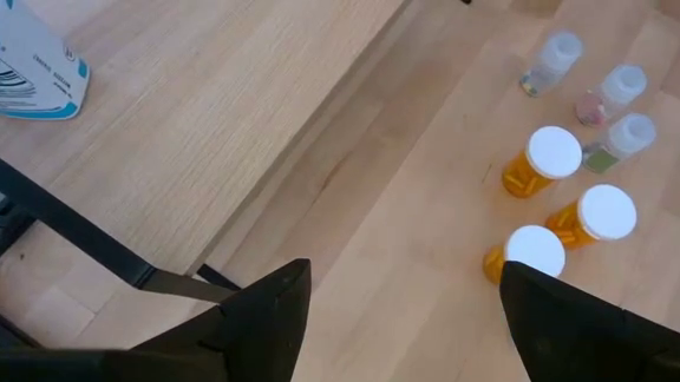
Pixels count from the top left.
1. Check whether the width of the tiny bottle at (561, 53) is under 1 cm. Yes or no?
no
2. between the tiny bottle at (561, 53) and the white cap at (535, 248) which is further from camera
tiny bottle
